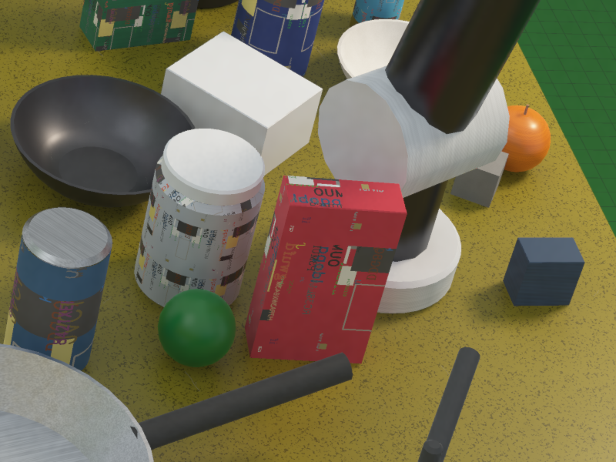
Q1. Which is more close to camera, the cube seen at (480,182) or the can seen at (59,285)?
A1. can

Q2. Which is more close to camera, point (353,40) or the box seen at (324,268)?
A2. box seen at (324,268)

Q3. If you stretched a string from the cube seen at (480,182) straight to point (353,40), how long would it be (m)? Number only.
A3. 0.21

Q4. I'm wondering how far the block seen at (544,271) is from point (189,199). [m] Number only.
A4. 0.32

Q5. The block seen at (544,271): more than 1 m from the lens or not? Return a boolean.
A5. true

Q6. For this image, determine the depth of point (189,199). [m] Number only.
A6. 1.77

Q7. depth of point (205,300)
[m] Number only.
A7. 1.77

